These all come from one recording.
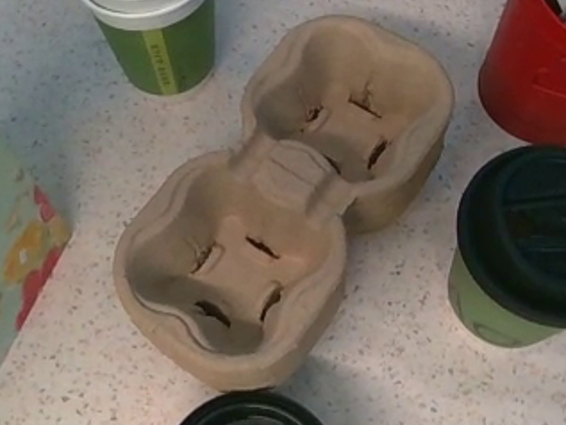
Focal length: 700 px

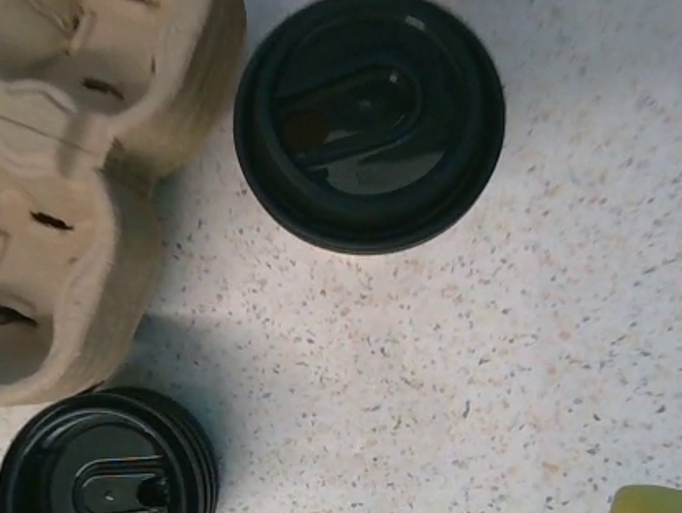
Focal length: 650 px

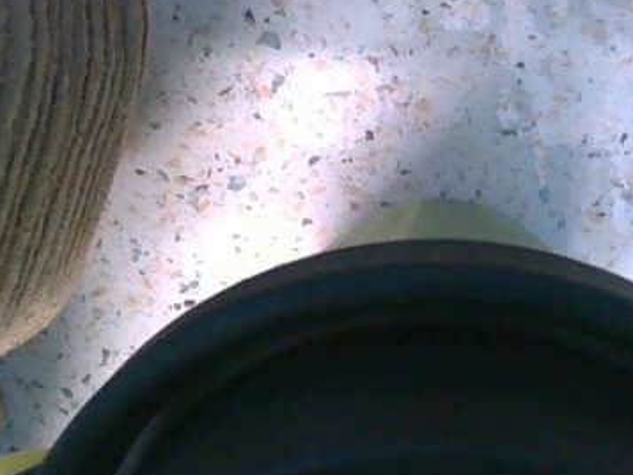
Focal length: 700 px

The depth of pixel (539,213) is 16.3 cm.
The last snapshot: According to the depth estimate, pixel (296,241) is 17.5 cm from the camera.
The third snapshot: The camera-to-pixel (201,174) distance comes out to 17.5 cm.
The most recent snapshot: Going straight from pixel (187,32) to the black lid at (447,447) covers 13.8 cm.
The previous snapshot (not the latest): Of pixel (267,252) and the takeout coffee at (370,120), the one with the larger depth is pixel (267,252).
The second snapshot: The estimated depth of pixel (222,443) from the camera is 31.0 cm.
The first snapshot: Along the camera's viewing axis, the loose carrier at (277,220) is 37.0 cm out.
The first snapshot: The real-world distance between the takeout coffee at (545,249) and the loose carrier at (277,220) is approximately 13.3 cm.
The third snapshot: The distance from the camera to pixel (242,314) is 6.4 cm.
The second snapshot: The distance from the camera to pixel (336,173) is 20.2 cm.
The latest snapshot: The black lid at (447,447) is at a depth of 5.2 cm.
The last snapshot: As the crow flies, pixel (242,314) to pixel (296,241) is 11.1 cm.
